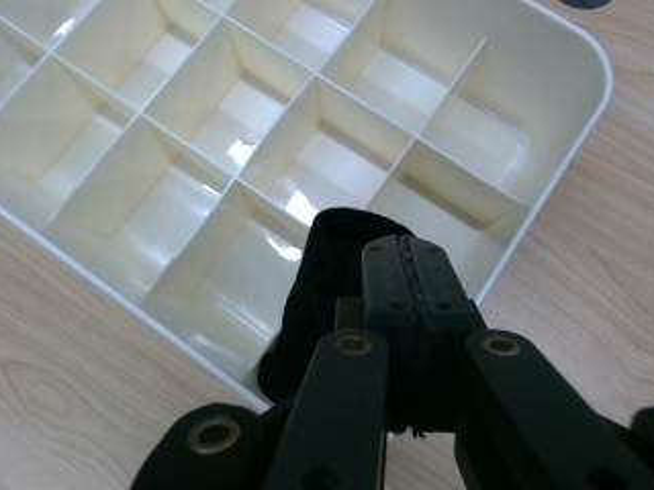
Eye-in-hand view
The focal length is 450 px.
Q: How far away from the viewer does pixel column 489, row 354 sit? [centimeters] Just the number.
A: 6.7
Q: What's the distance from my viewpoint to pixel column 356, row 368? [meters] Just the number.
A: 0.065
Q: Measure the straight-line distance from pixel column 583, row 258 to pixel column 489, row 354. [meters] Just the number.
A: 0.206
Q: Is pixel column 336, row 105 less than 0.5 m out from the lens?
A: Yes.
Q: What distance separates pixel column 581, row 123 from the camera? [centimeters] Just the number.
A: 18.0
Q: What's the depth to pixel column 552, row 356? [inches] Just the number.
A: 9.0
